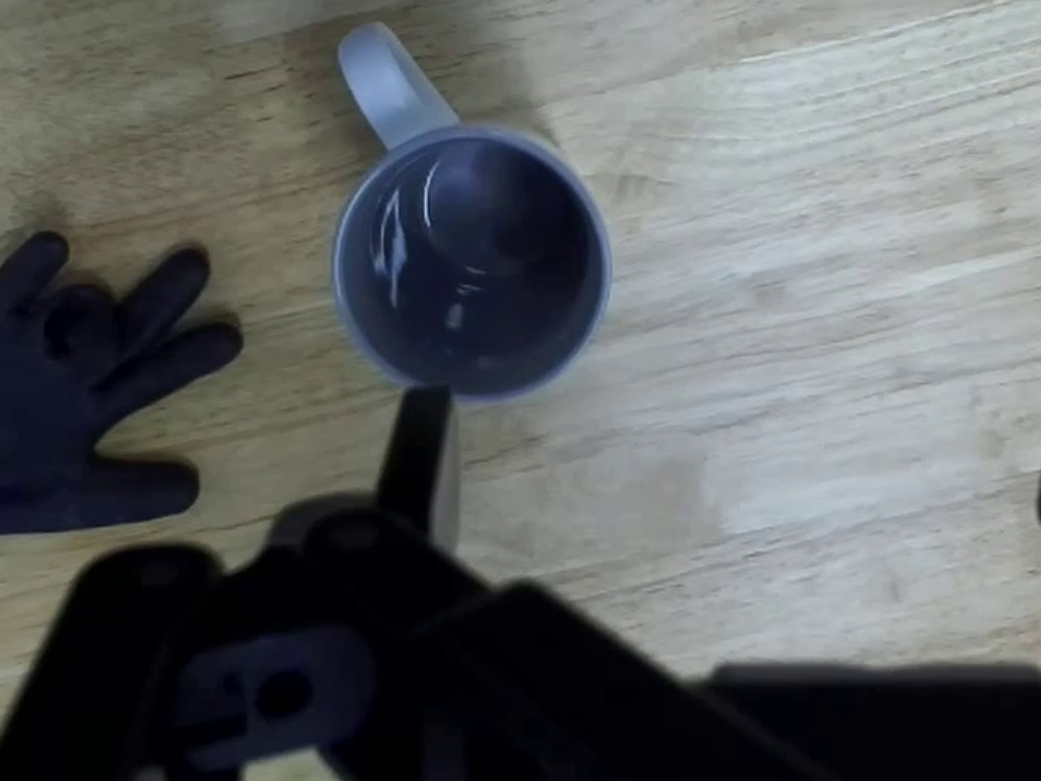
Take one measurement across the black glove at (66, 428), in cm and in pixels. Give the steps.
Actual size ~ 11.1 cm
Endpoints: (56, 531), (82, 281)
Size in the image = sqrt((82 - 56)**2 + (531 - 281)**2) = 251 px
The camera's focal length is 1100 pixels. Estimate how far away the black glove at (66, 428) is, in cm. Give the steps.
Distance = focal length * actual size / size in the image = 1100 * 11.1 / 251 = 48.6 cm
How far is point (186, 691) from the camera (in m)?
0.10
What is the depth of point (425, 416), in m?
0.15
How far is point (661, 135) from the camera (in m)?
0.45
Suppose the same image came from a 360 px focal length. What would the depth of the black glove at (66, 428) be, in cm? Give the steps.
Distance = focal length * actual size / size in the image = 360 * 11.1 / 251 = 15.9 cm
